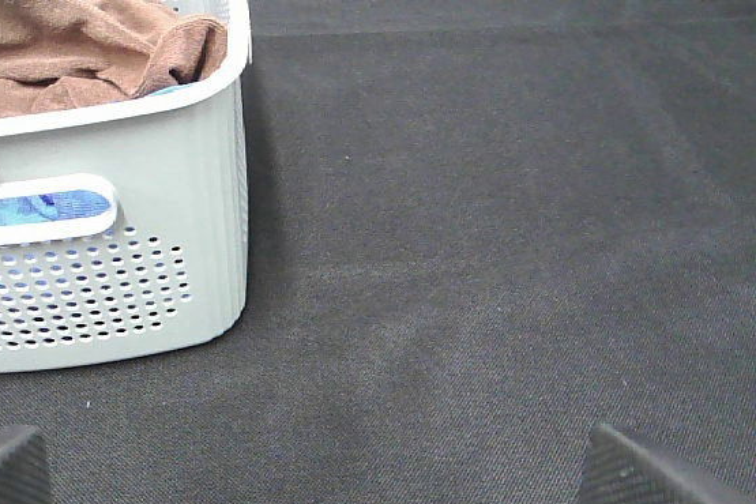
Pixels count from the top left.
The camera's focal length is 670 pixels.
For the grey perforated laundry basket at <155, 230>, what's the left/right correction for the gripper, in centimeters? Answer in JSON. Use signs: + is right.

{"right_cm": -8}

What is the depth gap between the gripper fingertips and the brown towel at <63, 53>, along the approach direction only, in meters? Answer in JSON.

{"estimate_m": 0.39}

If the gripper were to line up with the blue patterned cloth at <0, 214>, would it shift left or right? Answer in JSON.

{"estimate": "left"}

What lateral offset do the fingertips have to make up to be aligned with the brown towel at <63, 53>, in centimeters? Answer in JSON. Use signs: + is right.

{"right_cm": -17}

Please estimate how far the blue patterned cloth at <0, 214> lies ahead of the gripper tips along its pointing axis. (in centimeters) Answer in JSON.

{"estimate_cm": 23}

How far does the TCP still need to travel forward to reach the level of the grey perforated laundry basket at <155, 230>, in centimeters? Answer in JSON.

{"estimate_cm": 24}

